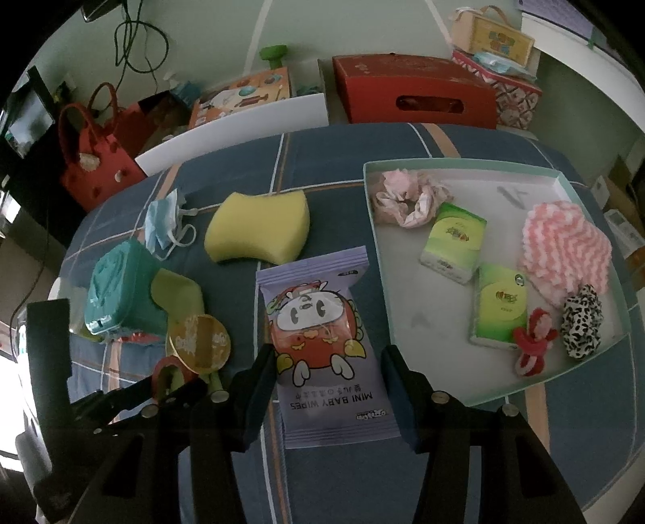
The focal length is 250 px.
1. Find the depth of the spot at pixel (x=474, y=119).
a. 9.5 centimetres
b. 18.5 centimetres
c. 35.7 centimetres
c
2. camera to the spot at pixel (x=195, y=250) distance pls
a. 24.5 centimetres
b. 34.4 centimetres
a
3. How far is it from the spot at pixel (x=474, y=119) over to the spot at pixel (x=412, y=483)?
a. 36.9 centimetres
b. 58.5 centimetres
b
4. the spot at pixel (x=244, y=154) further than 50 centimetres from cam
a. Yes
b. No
b
